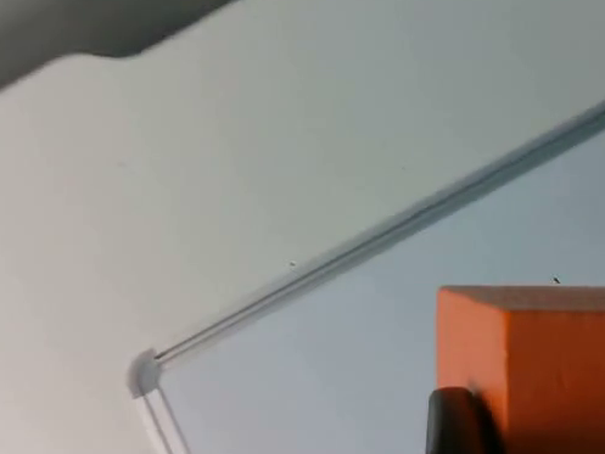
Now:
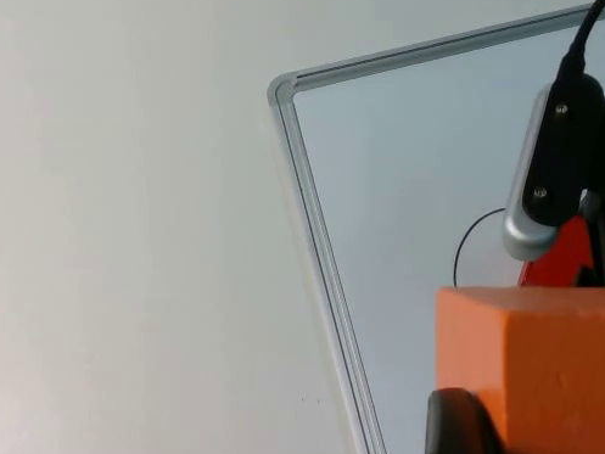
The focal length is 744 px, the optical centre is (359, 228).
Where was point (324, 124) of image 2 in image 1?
[185, 404]
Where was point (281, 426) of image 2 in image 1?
out of view
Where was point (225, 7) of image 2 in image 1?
[45, 268]
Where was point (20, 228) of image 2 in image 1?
out of view
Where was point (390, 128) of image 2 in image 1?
[260, 391]
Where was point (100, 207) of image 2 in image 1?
out of view
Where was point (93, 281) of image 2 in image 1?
out of view
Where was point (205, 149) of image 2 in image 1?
out of view
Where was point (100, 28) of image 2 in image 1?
out of view
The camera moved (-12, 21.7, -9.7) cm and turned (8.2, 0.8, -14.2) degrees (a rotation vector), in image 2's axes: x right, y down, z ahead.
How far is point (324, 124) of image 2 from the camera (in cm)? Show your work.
Same point in image 1: (185, 404)
Lens distortion: small
Without the rotation = (185, 404) rotated by (-8.2, -0.8, 14.2) degrees = (114, 468)
Parallax in y = 468 - 124 = 344 px
Pixels from centre = 468 - 228 = 240 px
Depth = (focal length × move down - pixels from centre × move ahead) / parallax = (744 × 21.7 - 240 × (-9.7)) / 344 = (16144.8 - (-2328)) / 344 = 18472.8 / 344 = 53.7 cm
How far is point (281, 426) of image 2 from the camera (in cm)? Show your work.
Same point in image 1: out of view, so can't triangulate
Depth by eye ≈ 46.0 cm
